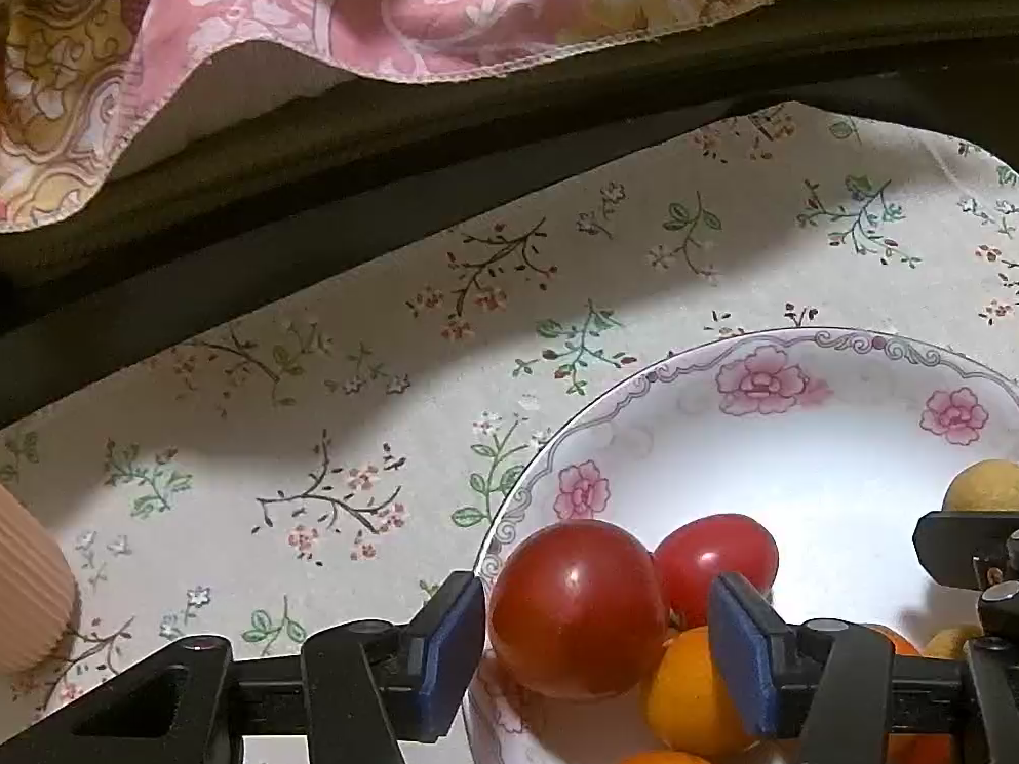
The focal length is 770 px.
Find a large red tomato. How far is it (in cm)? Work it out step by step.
Location: (579, 609)
Opposite edges: (578, 520), (578, 698)
Size in pixels = 698 - 520 = 178 px
Actual size ≈ 4.1 cm
Distance = focal length × actual size / size in pixels = 770 × 4.1 / 178 = 17.7 cm
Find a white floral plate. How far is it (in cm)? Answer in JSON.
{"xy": [818, 433], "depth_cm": 22.8}
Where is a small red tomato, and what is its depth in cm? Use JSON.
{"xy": [715, 545], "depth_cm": 19.0}
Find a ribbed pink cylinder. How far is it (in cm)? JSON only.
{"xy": [8, 600], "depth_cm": 19.1}
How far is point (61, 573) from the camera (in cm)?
21.9
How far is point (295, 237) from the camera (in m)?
0.269
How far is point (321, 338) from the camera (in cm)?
29.0
